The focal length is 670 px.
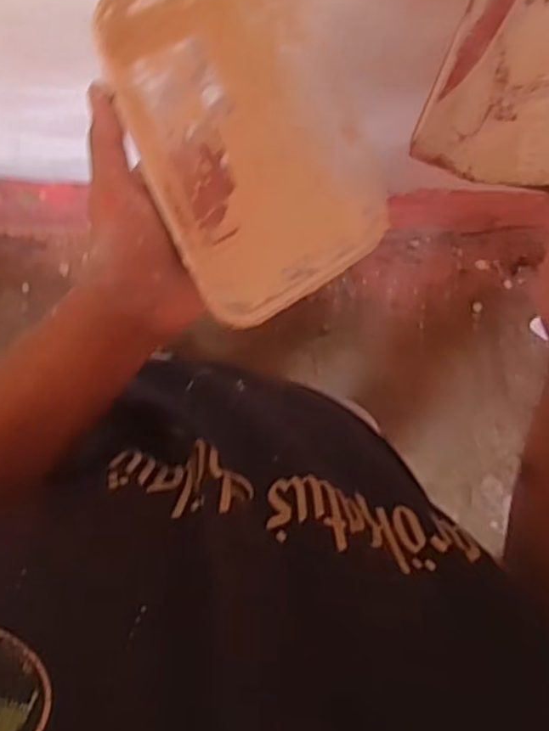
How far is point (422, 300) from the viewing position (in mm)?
1557

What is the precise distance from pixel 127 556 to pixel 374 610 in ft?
0.516

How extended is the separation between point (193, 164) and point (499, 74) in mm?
159

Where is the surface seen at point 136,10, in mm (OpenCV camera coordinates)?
(-67, -173, 290)

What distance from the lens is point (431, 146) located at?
0.999 ft

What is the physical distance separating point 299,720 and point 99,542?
6.24 inches

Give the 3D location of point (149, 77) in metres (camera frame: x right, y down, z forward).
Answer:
(-0.066, -0.154, 0.326)

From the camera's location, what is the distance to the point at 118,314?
35.7cm

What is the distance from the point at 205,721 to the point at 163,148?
1.139 feet

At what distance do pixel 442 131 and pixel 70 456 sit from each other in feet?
0.960

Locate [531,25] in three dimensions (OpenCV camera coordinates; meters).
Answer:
(0.106, -0.143, 0.264)

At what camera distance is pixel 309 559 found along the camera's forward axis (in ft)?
1.546

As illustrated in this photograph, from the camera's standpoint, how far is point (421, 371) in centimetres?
160.0

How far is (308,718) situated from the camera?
1.497 ft

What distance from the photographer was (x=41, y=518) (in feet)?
1.431

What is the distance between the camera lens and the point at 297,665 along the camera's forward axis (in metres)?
0.464

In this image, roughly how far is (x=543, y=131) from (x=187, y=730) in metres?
0.397

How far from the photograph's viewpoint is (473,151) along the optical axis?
300 millimetres
